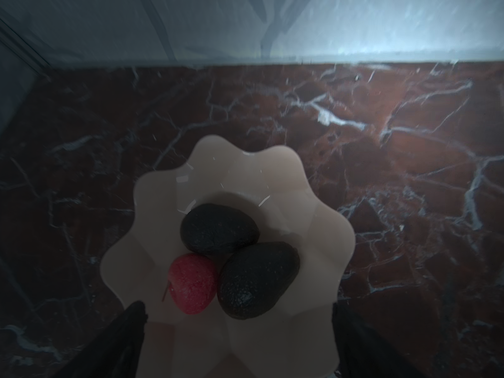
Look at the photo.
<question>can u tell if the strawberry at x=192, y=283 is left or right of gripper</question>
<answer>Looks like left.</answer>
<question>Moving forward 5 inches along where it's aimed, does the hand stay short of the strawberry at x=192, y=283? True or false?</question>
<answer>false</answer>
